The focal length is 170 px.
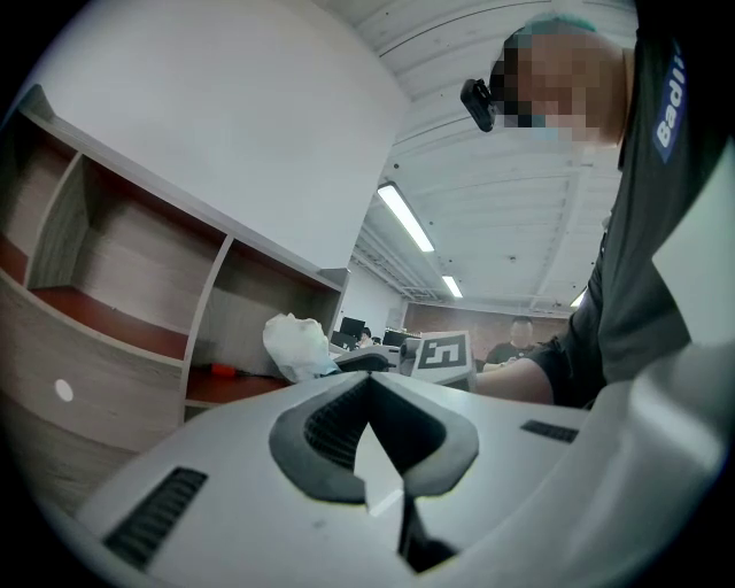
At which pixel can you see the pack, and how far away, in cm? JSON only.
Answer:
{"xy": [296, 346], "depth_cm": 19.5}

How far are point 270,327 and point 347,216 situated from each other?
18.25 inches

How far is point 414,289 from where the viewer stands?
15.544ft

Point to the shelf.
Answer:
[116,288]

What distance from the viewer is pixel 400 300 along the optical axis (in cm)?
510.4

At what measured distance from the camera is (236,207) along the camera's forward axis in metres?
0.302

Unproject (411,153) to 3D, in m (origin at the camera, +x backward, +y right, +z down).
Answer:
(-1.473, 0.452, -1.415)

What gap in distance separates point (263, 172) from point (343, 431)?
50.1 cm

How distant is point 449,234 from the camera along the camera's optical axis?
255.1 centimetres

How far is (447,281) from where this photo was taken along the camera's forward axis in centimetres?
345.4

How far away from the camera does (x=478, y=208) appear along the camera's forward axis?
1853mm

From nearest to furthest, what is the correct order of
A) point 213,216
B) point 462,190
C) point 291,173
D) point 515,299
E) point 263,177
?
point 213,216 → point 263,177 → point 291,173 → point 462,190 → point 515,299

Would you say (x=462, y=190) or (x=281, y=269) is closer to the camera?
(x=281, y=269)

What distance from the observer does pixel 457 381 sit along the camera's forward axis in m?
0.134

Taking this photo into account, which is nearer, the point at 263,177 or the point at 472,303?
the point at 263,177

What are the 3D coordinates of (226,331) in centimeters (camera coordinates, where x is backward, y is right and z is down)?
(-31.2, -30.6, 8.7)

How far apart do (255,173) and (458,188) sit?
2.114 m

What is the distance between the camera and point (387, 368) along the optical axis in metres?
0.218

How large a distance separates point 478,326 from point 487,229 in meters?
3.215
